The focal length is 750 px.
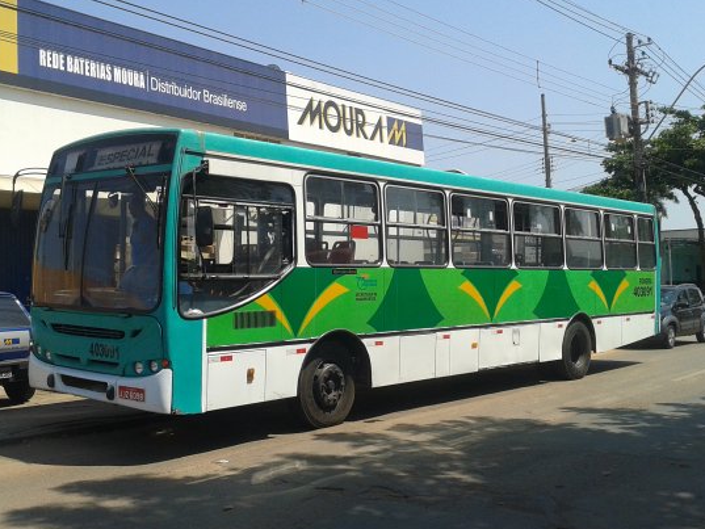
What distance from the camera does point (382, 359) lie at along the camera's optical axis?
31.2 ft

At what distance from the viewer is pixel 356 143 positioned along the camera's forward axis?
2522cm

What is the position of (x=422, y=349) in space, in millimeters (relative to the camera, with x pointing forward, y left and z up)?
(10126, -941, -1155)

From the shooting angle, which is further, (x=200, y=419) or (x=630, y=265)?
(x=630, y=265)

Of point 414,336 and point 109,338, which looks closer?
point 109,338

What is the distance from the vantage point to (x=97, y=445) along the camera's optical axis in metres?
8.25

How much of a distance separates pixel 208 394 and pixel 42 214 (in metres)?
2.96

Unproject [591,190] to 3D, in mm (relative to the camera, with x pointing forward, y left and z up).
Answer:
(42085, -13361, 4114)

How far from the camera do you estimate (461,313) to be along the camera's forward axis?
10813 mm

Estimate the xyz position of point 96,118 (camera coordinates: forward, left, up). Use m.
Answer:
(18.28, 6.32, 3.60)

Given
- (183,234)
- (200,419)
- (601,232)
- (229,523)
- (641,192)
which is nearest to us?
(229,523)

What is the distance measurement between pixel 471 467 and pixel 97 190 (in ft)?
15.6

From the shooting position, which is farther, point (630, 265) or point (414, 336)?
point (630, 265)

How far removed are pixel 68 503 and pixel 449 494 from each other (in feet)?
10.2

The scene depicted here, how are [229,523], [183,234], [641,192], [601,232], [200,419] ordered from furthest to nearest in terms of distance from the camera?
[641,192]
[601,232]
[200,419]
[183,234]
[229,523]

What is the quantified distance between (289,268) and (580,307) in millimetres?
7100

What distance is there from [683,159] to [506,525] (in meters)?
39.2

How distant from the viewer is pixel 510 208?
39.1ft

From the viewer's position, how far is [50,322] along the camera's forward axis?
319 inches

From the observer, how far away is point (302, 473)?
22.6 ft

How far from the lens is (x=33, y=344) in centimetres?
840

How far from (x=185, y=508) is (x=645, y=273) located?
491 inches

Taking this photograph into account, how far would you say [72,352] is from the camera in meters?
7.84
